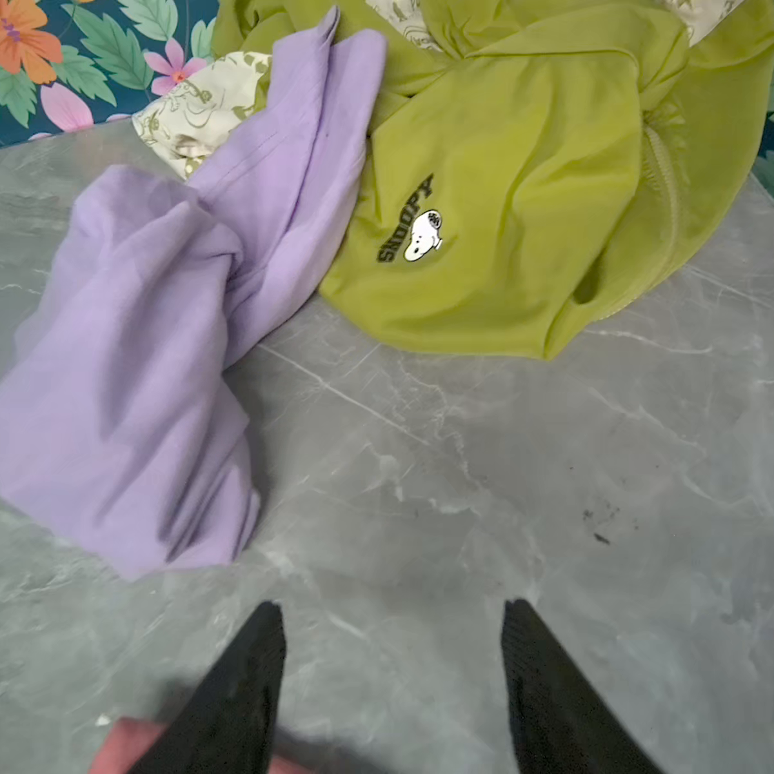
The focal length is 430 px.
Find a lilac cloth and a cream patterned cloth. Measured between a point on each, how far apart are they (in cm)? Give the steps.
Lilac cloth: pixel (109, 444), depth: about 18.0 cm
Cream patterned cloth: pixel (186, 122), depth: about 33.2 cm
Offset in the image plane: about 21.3 cm
Depth offset = 33.2 - 18.0 = 15.2 cm
Straight-line distance = sqrt(offset in the image plane^2 + depth offset^2) = sqrt(21.3^2 + 15.2^2) = 26.2 cm
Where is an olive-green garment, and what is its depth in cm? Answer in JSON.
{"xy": [564, 140], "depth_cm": 23.0}
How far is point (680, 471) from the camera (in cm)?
22.7
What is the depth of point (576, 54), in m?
0.24
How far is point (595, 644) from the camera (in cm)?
19.7
